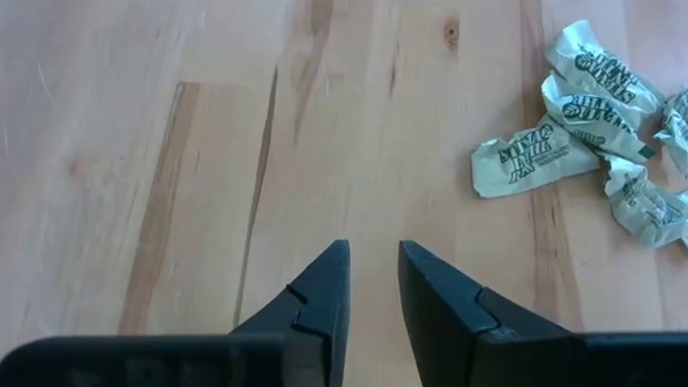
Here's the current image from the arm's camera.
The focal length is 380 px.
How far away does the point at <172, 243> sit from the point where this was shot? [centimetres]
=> 15.3 cm
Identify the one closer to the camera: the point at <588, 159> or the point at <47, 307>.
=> the point at <47, 307>
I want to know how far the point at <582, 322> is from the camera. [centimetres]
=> 15.1 cm
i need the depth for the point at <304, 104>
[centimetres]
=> 17.3 cm
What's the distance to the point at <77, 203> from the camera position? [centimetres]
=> 15.6 cm
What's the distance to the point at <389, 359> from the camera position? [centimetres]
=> 14.4 cm
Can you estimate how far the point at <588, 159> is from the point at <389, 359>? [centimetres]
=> 12.3 cm
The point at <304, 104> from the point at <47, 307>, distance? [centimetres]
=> 13.1 cm
